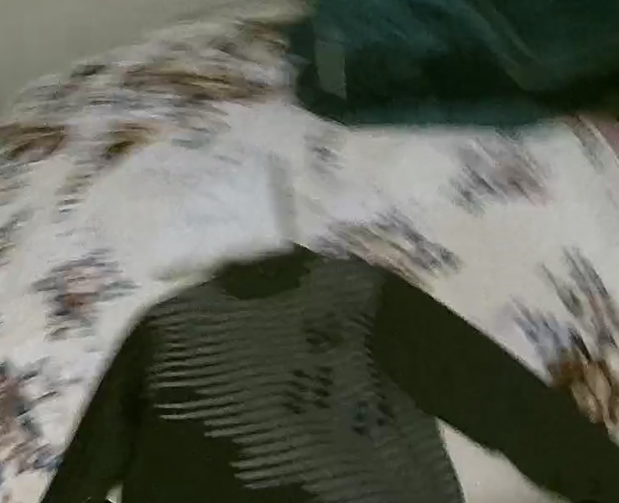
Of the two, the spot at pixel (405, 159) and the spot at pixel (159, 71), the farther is the spot at pixel (159, 71).
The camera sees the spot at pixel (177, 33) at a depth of 146 cm.
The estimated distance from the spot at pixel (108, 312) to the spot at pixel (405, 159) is 61 cm.
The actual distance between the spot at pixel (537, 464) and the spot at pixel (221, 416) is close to 44 cm.
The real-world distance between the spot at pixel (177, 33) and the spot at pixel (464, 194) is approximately 105 cm.
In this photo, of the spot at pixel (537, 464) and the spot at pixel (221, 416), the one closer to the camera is the spot at pixel (537, 464).
